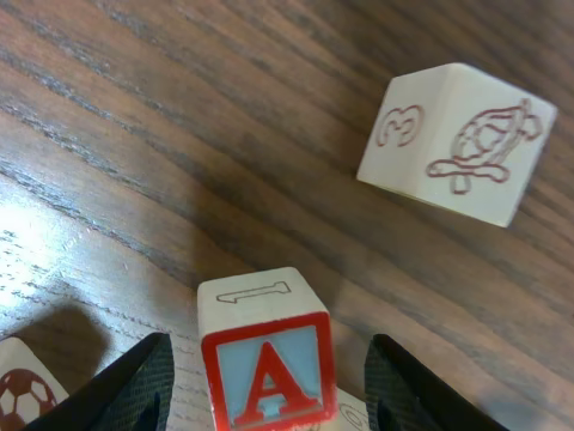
Question: does the tool need to go right to center on the block @ <460, 131>
Return a boolean.
Answer: True

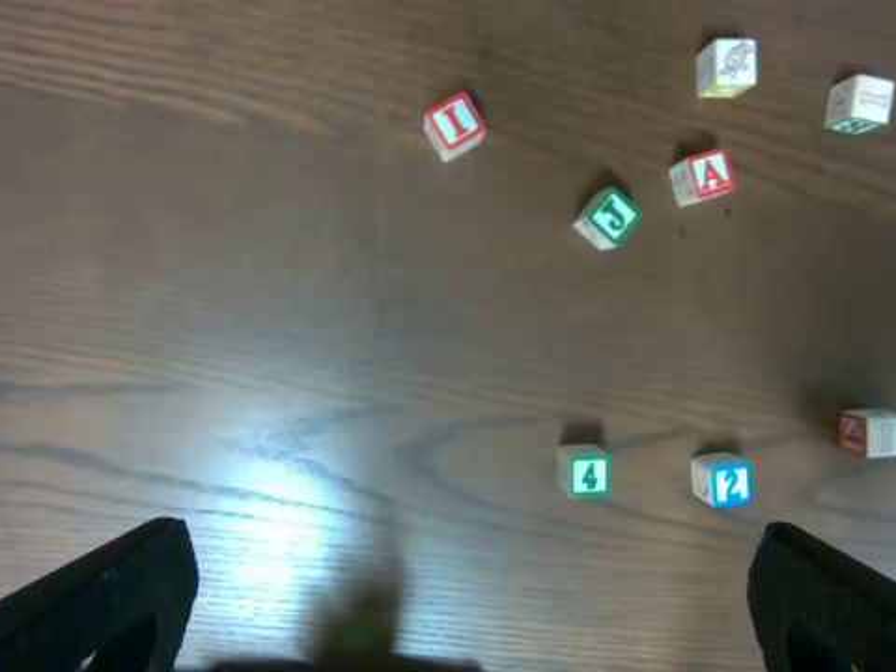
Question: does the tool need to go right to center on the blue-faced cube @ <721, 469>
Return a boolean.
Answer: True

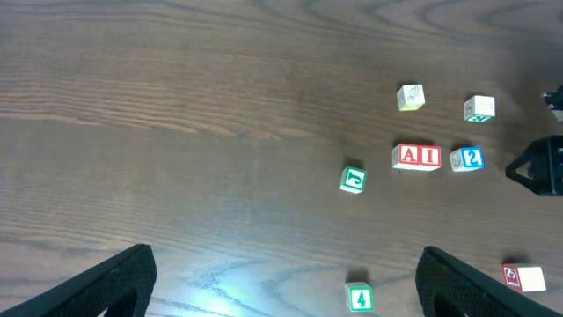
Question: does the tool need to go right to center on the green cube @ <354, 175>
Return a boolean.
Answer: True

